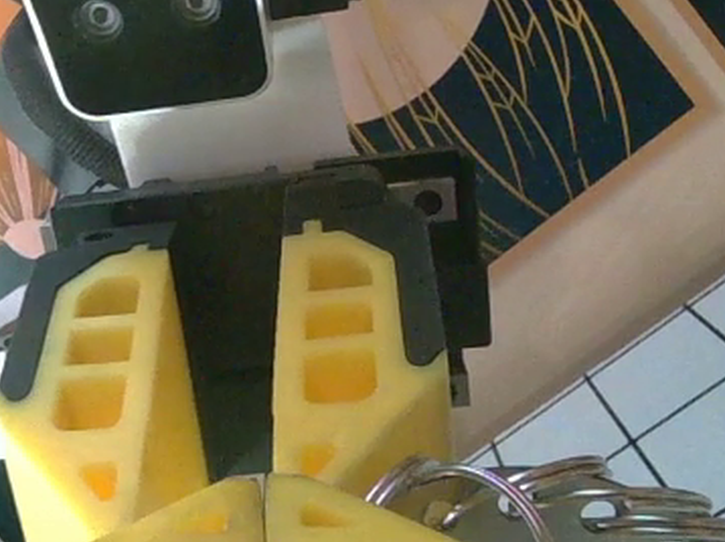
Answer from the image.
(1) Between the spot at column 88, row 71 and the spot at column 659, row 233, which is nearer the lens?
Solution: Pretty sure it's the spot at column 88, row 71.
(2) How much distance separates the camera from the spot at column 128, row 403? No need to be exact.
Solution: About 119 millimetres from the camera.
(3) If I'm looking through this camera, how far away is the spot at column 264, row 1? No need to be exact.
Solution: It's about 147 millimetres away.
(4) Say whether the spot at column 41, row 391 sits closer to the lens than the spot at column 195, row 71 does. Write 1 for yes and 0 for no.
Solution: 1
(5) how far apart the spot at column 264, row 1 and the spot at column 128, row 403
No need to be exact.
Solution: Looks like 78 millimetres.
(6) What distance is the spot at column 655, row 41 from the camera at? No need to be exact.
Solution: 701 millimetres.
